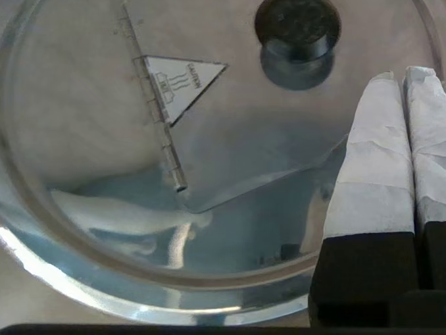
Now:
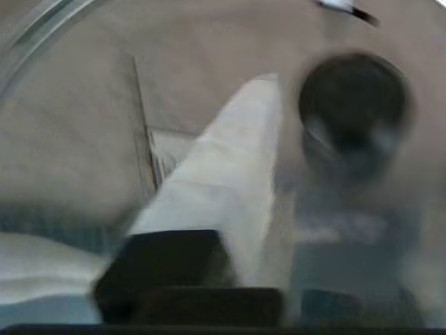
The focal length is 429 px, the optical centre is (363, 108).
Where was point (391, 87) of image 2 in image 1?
[324, 12]
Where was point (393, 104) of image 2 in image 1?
[330, 28]
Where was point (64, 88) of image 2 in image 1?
[70, 28]
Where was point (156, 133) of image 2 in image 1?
[150, 59]
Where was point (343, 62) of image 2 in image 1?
out of view
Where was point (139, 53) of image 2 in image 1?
out of view
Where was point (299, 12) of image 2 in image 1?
out of view
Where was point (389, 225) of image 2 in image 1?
[329, 114]
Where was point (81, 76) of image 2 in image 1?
[82, 18]
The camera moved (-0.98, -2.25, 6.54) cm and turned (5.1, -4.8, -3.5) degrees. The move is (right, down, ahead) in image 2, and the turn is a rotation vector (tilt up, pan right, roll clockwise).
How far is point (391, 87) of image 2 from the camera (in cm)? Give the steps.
Same point in image 1: (324, 12)
Lens distortion: small
Corrected for the turn = (324, 12) rotated by (-5.1, 4.8, 3.5) degrees = (365, 51)
Parallax in y = 51 − 87 = -36 px
Pixels from centre = 51 − 108 = -57 px
Depth = (focal length × move down − pixels from centre × move ahead) / parallax = (429 × (-2.25) − (-57) × 6.54) / (-36) = (-965.25 − (-372.78)) / (-36) = -592.47 / (-36) = 16.5 cm
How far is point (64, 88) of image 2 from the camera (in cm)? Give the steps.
Same point in image 1: (70, 28)
Lens distortion: small
Corrected for the turn = (70, 28) rotated by (-5.1, 4.8, 3.5) degrees = (127, 54)
Parallax in x = 127 − 64 = 63 px
Pixels from centre = 127 − 363 = -236 px
Depth = (focal length × move right − pixels from centre × move ahead) / parallax = (429 × (-0.98) − (-236) × 6.54) / 63 = (-420.42 − (-1543.44)) / 63 = 1123.02 / 63 = 17.8 cm
